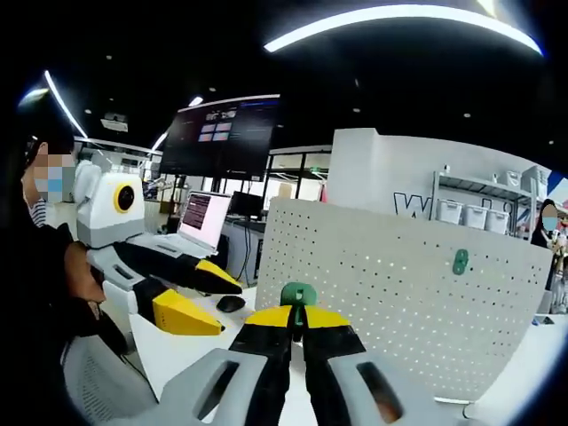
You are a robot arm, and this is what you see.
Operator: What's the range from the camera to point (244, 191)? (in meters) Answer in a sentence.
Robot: Point (244, 191) sits 5.392 meters from the camera.
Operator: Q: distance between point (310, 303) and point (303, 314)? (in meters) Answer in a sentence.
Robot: A straight line from point (310, 303) to point (303, 314) would be 0.019 meters long.
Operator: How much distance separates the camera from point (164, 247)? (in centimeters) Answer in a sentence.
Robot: The distance between the lens and point (164, 247) is 15.6 centimeters.
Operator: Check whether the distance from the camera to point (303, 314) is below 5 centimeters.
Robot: No.
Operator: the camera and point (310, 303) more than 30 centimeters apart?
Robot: No.
